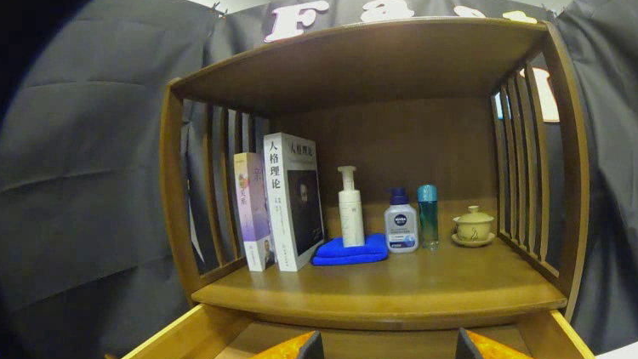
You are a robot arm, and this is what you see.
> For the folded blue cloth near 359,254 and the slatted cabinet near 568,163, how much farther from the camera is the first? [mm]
roughly 266 mm
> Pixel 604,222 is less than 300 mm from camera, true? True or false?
false
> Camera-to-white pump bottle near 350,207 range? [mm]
roughly 545 mm
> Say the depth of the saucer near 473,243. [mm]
roughly 455 mm
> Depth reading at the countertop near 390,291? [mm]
roughly 327 mm
